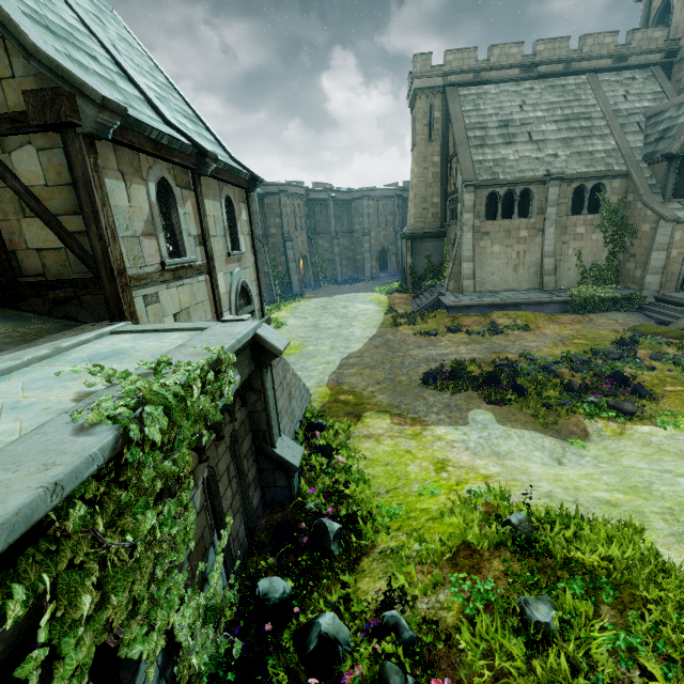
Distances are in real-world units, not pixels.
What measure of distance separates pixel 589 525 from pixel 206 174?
11.5m

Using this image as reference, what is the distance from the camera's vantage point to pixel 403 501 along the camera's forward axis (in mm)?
6504

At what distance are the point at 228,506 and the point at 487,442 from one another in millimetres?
6394

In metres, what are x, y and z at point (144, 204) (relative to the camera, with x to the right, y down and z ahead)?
(-4.33, -3.01, 7.51)

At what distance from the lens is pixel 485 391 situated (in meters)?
10.9

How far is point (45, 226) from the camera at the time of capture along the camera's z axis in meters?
6.41

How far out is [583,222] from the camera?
21.1m

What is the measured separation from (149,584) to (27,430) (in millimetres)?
1792

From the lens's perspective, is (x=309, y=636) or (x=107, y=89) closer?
(x=309, y=636)

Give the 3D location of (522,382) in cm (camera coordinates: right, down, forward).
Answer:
(591, 131, 1122)

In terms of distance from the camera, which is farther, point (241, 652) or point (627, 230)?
point (627, 230)

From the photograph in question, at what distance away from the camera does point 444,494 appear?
253 inches

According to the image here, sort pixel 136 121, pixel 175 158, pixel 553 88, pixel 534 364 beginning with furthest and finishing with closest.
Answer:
pixel 553 88 → pixel 534 364 → pixel 175 158 → pixel 136 121

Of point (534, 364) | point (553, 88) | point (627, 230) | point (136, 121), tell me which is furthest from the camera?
point (553, 88)

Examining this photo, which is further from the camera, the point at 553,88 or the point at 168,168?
the point at 553,88

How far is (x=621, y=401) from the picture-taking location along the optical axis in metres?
9.70

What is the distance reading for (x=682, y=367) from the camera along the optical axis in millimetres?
11961

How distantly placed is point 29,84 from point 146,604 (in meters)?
7.97

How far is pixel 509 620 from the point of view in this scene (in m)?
3.88

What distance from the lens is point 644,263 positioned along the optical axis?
19203 mm

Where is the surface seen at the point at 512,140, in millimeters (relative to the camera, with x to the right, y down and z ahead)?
(10888, -12867, 21844)

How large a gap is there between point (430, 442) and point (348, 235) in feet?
119

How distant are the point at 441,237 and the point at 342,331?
1322 cm
